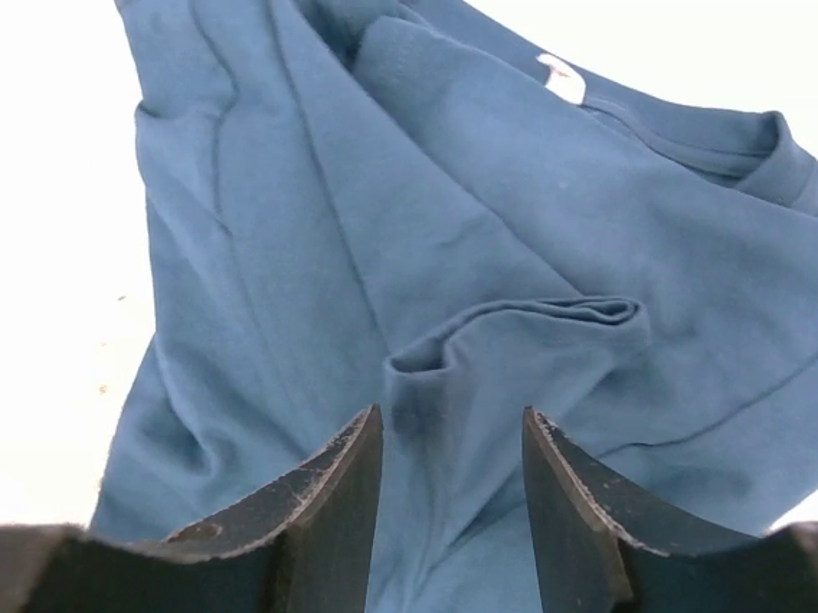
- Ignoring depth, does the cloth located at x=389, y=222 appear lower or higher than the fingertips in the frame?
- Higher
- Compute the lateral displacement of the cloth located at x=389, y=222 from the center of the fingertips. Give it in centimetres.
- Left 2.0 centimetres
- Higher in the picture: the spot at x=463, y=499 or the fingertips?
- The fingertips
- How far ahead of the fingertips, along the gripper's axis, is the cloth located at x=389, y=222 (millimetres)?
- ~73 millimetres
